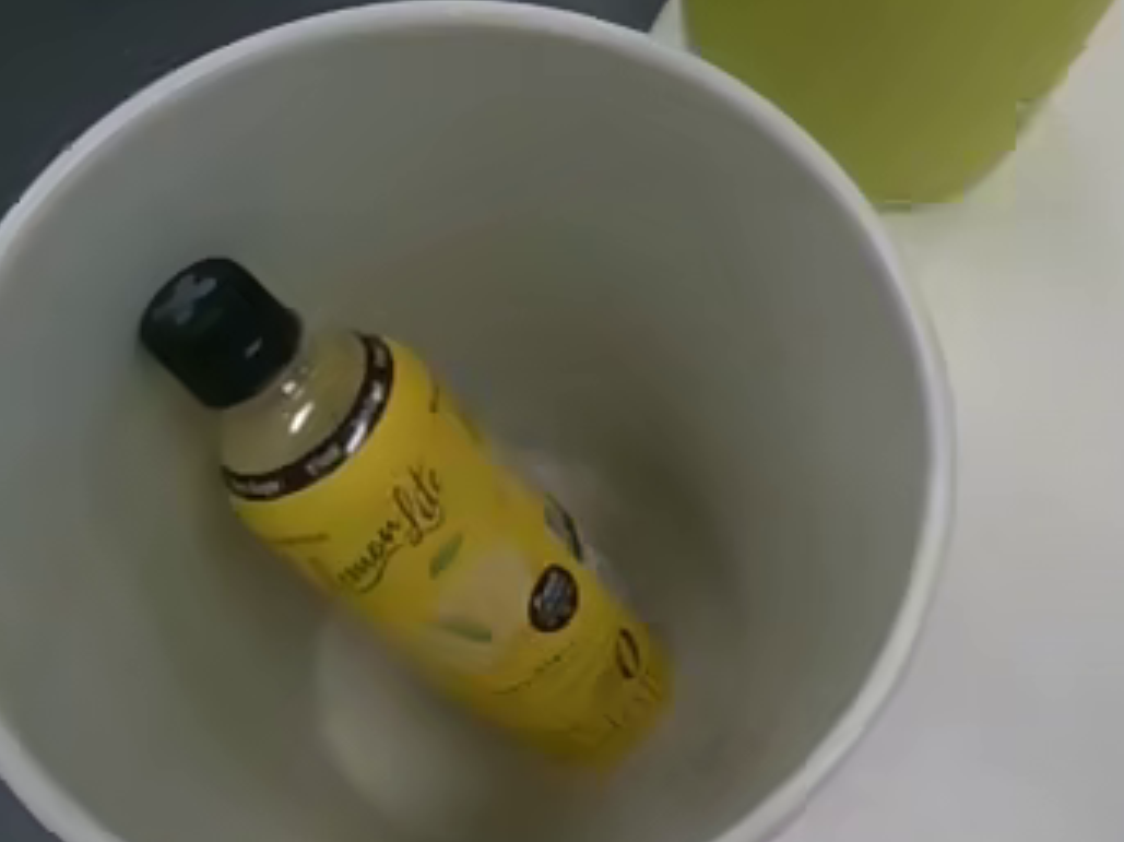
For a 10 cm opening, is the bottle located at column 417, row 548 narrow enough? Answer in JSON.
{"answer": true}
